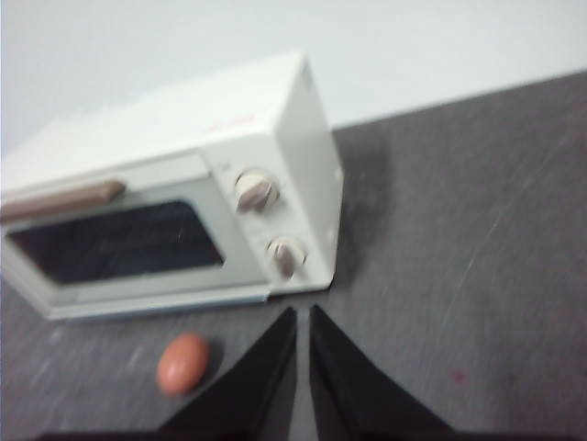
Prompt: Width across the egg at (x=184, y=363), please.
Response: 4.4 cm

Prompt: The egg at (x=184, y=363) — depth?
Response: 37.8 cm

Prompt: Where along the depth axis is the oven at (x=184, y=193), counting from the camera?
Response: 35.9 cm

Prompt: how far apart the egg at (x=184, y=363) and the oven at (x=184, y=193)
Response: 15.5 cm

